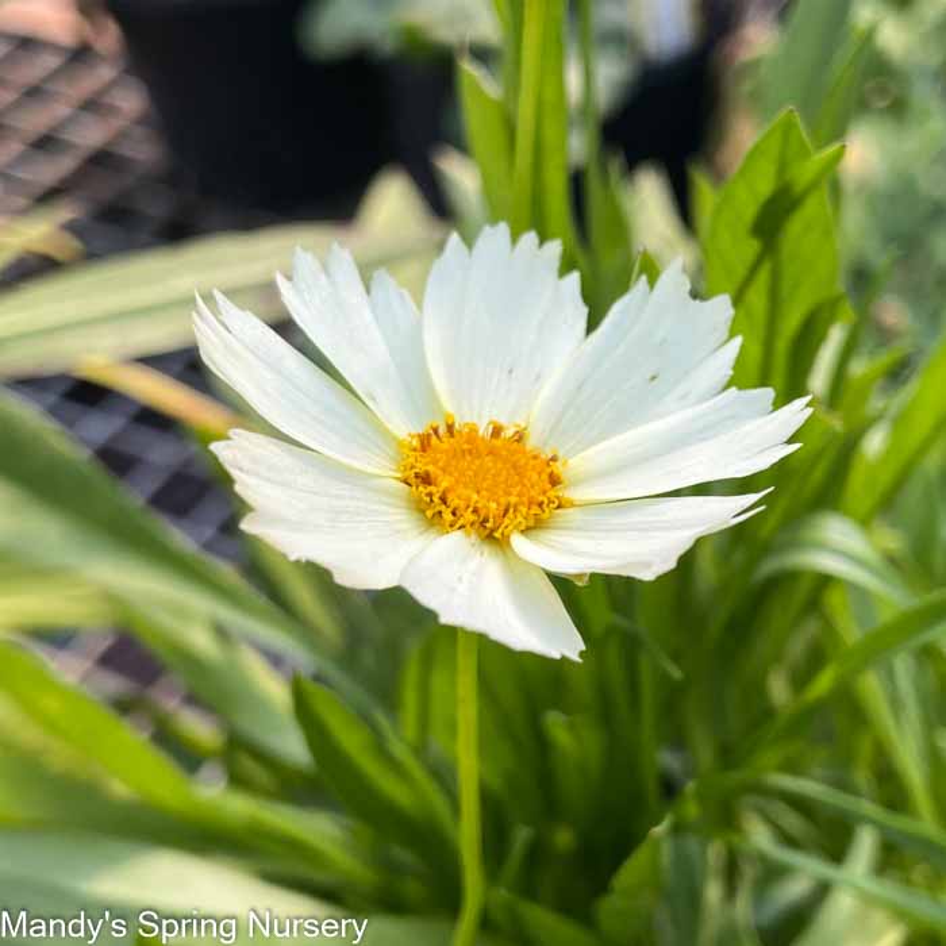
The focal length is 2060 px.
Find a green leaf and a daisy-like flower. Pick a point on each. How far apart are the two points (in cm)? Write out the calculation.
Green leaf: at (773, 249), depth ≈ 20.9 cm
Daisy-like flower: at (492, 430), depth ≈ 19.1 cm
Gap across the image ≈ 3.4 cm
Depth gap = 20.9 - 19.1 = 1.8 cm
Straight-line distance = √(gap across the image² + depth gap²) = √(3.4² + 1.8²) = 3.8 cm
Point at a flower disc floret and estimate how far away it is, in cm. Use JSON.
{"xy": [481, 477], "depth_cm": 18.0}
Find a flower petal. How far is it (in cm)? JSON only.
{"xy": [627, 534], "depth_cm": 17.1}
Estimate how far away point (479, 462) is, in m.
0.18
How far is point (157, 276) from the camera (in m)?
0.26
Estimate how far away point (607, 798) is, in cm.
23.9
